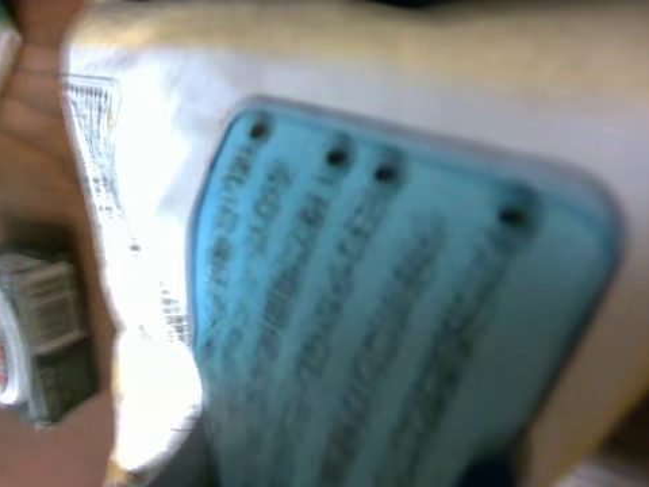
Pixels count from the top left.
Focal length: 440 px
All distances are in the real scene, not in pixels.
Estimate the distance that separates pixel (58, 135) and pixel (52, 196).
2.5 centimetres
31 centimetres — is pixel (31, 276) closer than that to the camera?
Yes
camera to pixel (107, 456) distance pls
18.0 centimetres
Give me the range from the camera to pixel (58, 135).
14.9 centimetres
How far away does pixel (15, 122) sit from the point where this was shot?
16.2 centimetres
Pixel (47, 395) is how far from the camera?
15.4 centimetres
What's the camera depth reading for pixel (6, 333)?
15.0 centimetres
